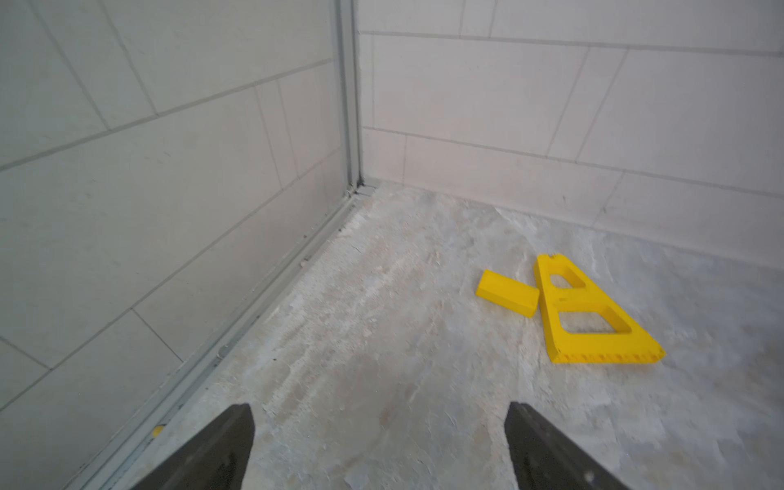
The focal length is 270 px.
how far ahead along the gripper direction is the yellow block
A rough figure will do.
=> 18 cm.
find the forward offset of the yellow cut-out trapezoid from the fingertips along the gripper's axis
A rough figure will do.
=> Estimated 16 cm.
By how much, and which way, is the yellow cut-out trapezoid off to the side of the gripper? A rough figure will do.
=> It's 22 cm to the right.
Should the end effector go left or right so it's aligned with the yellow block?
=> I'm going with right.
